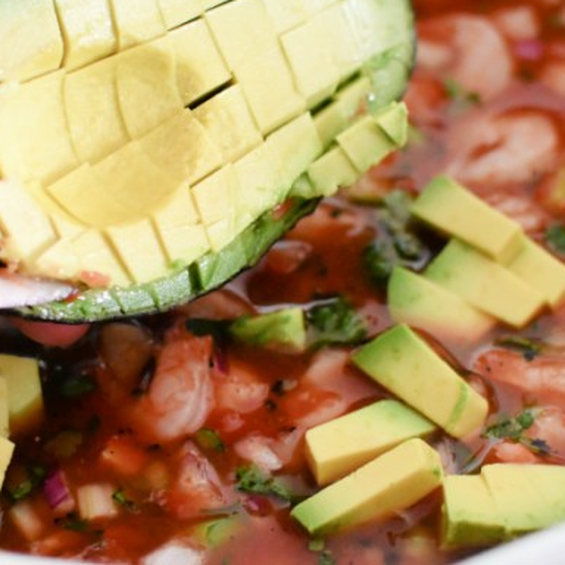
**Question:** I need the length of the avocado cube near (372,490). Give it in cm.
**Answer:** roughly 2.8 cm

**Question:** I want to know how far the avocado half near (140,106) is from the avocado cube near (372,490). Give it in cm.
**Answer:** roughly 8.5 cm

